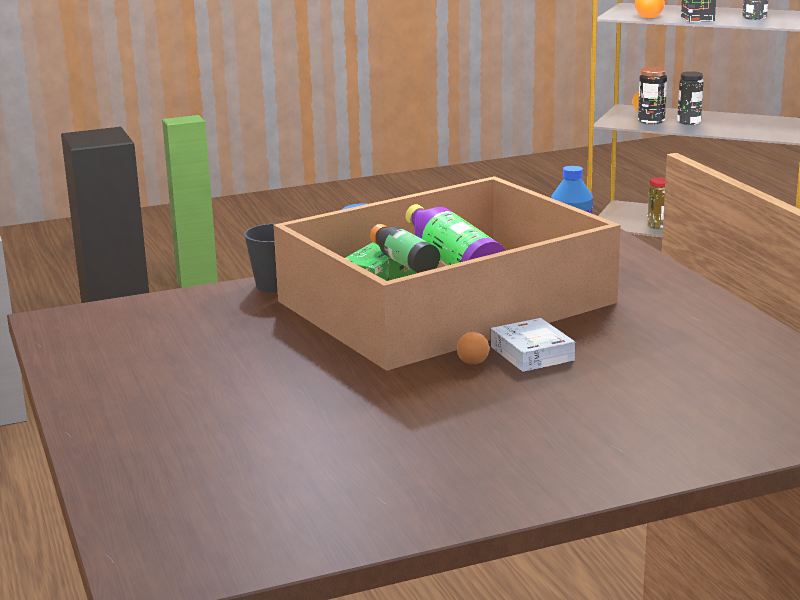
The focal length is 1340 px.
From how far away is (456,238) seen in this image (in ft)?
6.04

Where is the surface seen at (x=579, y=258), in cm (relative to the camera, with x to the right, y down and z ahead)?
(25.3, -5.8, 188.5)

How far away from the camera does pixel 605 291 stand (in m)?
1.93

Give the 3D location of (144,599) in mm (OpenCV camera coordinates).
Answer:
(-246, 288, 1286)

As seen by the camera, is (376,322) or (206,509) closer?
(206,509)

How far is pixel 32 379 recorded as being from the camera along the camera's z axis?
69.09 inches

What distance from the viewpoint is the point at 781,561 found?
2165 millimetres

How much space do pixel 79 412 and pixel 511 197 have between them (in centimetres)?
78.1

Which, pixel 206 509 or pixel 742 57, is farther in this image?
pixel 742 57

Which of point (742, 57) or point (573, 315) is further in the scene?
point (742, 57)

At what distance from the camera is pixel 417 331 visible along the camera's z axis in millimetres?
1764

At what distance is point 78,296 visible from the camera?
172.92 inches

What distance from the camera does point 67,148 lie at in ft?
12.53

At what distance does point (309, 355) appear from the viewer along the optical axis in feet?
5.92

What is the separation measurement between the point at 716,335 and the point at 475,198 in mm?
474

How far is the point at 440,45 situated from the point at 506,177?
607mm

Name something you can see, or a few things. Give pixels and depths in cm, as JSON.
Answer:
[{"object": "box", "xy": [532, 344], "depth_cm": 175.3}, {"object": "bottle", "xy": [450, 234], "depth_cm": 185.1}]

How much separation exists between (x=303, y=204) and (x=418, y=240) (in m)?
3.42
